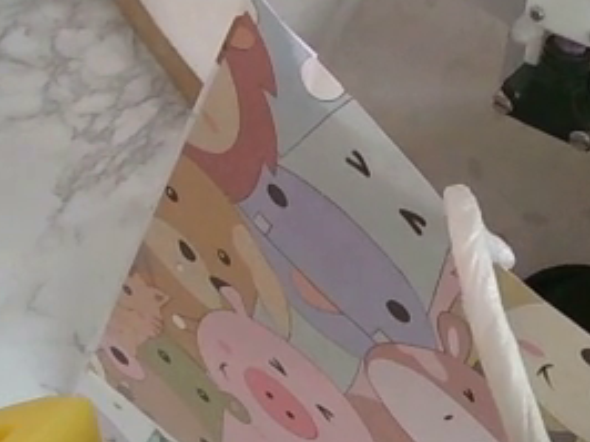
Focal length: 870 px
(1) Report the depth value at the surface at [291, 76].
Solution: The distance between the camera and the surface at [291, 76] comes out to 163 millimeters.
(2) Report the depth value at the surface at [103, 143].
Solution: The distance between the camera and the surface at [103, 143] comes out to 461 millimeters.
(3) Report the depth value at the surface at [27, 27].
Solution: The distance between the camera and the surface at [27, 27] comes out to 482 millimeters.
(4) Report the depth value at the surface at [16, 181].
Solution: The distance between the camera and the surface at [16, 181] comes out to 433 millimeters.
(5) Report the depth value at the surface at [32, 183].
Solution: The distance between the camera and the surface at [32, 183] comes out to 435 millimeters.
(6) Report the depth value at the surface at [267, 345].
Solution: The distance between the camera and the surface at [267, 345] comes out to 232 millimeters.
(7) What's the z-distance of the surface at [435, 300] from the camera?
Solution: The camera sees the surface at [435, 300] at a depth of 175 millimeters.
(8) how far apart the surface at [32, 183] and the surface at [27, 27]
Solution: Measured point to point, the surface at [32, 183] and the surface at [27, 27] are 100 millimeters apart.
